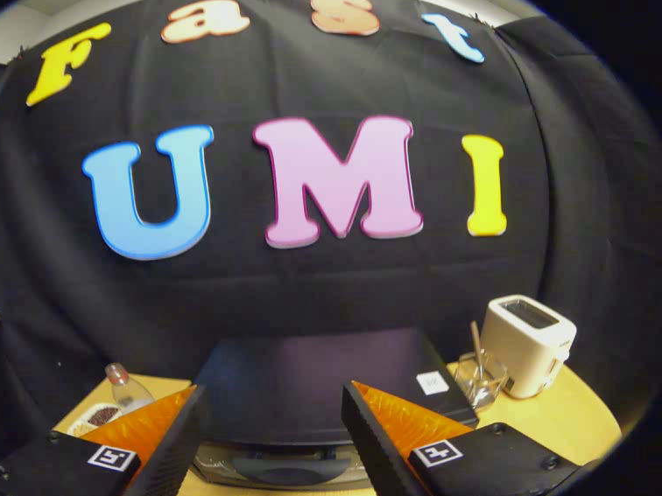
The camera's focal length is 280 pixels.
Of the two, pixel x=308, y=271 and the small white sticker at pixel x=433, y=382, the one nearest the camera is the small white sticker at pixel x=433, y=382.
